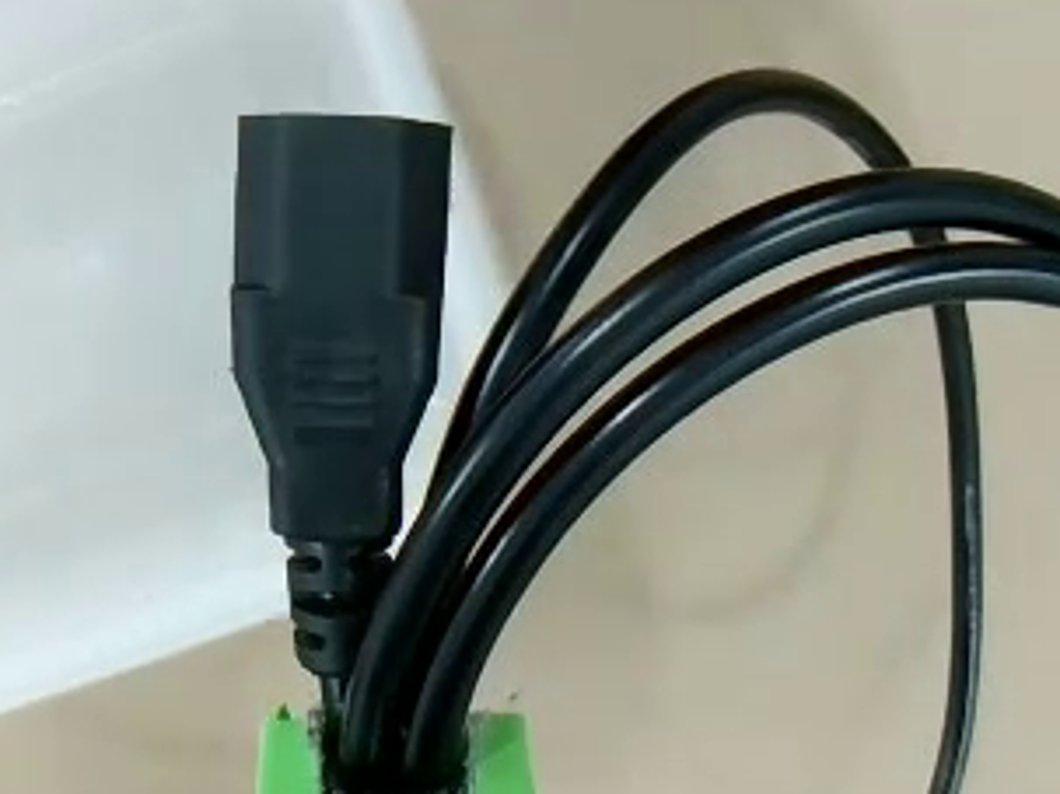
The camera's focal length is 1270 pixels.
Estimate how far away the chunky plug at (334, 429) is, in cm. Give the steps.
Physical size: about 6.3 cm
Opposite edges: (325, 697), (345, 117)
Size in pixels = sqrt((345 - 325)^2 + (697 - 117)^2) = 580 px
Distance from the camera = focal length * physical size / size in pixels = 1270 * 6.3 / 580 = 13.8 cm
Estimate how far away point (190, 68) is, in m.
0.362
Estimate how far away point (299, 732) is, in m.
0.141
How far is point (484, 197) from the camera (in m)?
0.358
